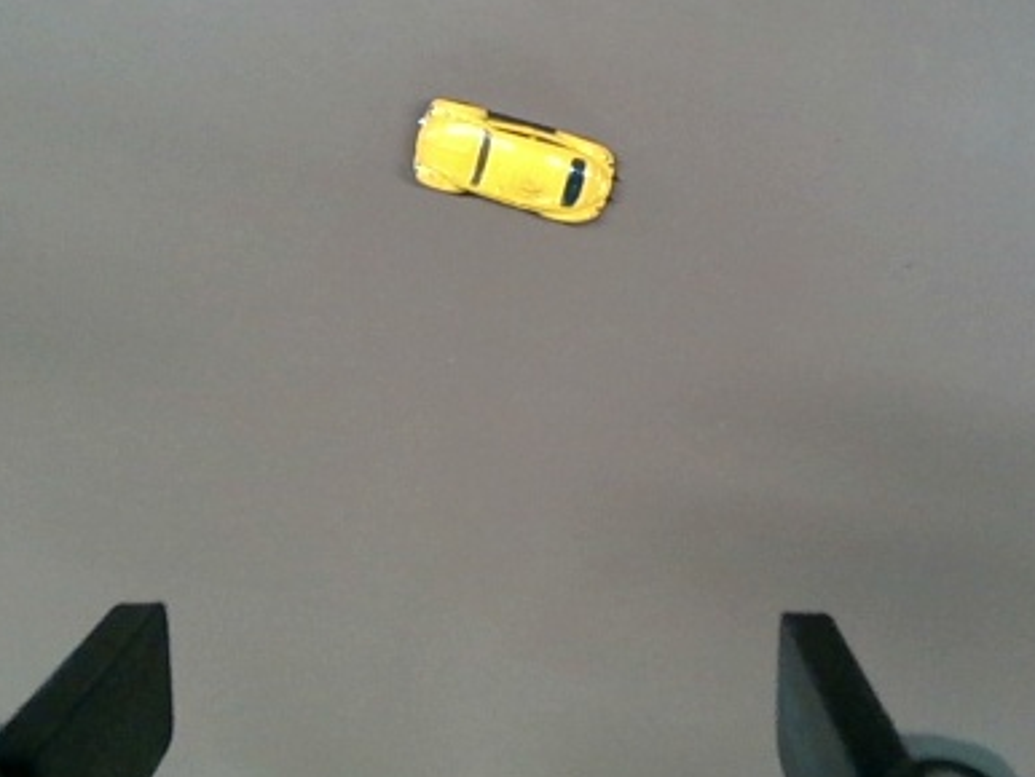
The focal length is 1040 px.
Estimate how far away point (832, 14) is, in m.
0.555
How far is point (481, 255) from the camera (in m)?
0.583
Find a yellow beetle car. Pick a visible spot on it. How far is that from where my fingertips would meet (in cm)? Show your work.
Where the fingertips would meet: pixel (482, 633), depth ≈ 16.4 cm
Yellow beetle car: pixel (553, 172), depth ≈ 53.8 cm
Forward = object depth - fingertip depth = 53.8 - 16.4 = 37.4 cm
Right of the fingertips ≈ 1.2 cm
Down from the fingertips ≈ -10.3 cm
Total distance = sqrt(forward^2 + right^2 + down^2) = sqrt(37.4^2 + 1.2^2 + (-10.3)^2) = 38.8 cm
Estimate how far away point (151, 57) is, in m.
0.569
